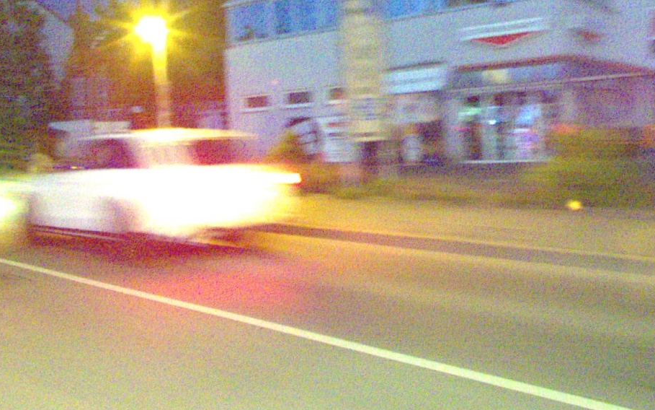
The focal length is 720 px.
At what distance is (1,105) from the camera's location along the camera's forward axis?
2739 centimetres

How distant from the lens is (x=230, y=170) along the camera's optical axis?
7.88 m

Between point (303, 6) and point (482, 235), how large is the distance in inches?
849

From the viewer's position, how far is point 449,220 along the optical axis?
10600 mm

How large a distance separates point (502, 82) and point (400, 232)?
1474 cm

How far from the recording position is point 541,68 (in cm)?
2218

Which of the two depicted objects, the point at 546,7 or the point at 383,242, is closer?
the point at 383,242

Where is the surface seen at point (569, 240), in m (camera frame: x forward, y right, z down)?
(8.47, 2.92, 0.41)

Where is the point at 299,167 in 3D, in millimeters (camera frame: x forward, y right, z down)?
(8405, -311, -422)

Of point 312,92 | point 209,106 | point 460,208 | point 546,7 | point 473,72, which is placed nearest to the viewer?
point 460,208

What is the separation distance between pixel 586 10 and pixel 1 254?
64.3 feet

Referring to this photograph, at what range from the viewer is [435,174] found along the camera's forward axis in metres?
22.4

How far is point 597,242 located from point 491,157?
1614 cm

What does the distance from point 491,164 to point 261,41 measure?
11.2 m

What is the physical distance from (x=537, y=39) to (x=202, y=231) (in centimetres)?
1743

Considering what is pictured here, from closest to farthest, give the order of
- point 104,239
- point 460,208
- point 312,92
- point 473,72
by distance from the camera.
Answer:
1. point 104,239
2. point 460,208
3. point 473,72
4. point 312,92

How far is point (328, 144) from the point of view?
27884 mm

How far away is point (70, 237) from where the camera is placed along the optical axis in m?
10.1

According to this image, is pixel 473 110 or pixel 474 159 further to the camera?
pixel 473 110

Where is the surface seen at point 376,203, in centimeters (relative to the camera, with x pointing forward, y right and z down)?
(1310, 91, -4)

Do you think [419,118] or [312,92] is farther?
[312,92]

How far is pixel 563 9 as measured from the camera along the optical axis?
21711mm

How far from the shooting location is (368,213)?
471 inches
